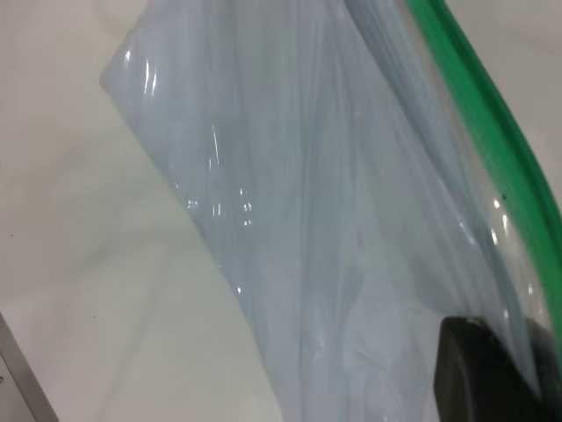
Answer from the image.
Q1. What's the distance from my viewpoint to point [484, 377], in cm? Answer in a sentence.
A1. The estimated depth of point [484, 377] from the camera is 9.8 cm.

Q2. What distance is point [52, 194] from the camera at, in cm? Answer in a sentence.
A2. The camera sees point [52, 194] at a depth of 37.3 cm.

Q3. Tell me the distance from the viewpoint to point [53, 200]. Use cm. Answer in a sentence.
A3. Point [53, 200] appears at a camera distance of 37.2 cm.

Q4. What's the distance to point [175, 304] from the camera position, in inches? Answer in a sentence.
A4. Along the camera's viewing axis, point [175, 304] is 13.4 in out.

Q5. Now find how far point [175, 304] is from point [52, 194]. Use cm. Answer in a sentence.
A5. The distance from point [52, 194] to point [175, 304] is 12.0 cm.

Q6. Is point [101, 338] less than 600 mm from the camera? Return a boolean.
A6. True

